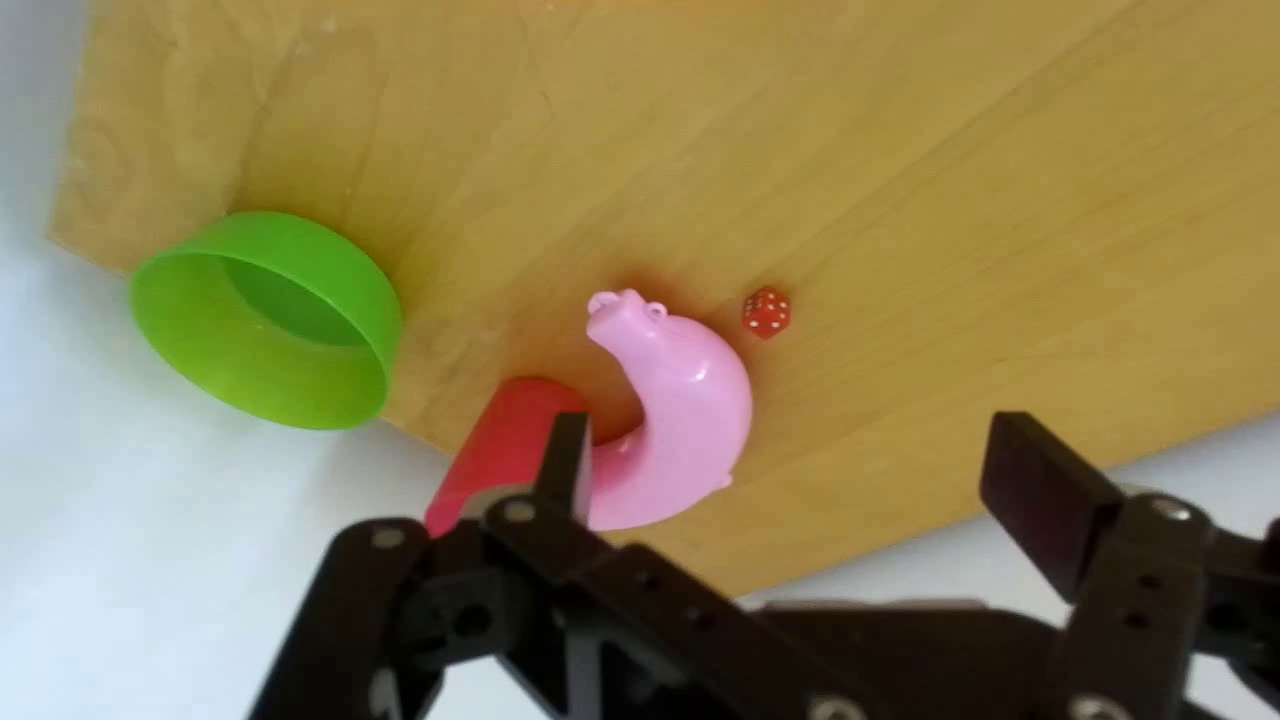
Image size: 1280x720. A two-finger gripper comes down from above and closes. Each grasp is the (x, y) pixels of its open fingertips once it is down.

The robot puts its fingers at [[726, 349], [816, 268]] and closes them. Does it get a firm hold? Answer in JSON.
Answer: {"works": false, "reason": "slips"}

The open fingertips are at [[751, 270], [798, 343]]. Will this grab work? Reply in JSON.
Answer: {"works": true}

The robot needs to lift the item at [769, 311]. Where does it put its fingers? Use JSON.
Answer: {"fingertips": [[721, 267], [811, 352]]}

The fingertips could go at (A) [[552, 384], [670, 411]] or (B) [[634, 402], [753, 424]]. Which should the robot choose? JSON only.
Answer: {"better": "B", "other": "finger_hits_object"}

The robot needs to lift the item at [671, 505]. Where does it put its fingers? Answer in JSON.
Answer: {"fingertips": [[626, 394], [771, 413]]}

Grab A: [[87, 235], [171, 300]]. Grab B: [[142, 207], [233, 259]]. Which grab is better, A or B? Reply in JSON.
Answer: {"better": "B", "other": "finger_hits_object"}

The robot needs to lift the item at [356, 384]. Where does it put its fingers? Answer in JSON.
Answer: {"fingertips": [[150, 195], [235, 268]]}

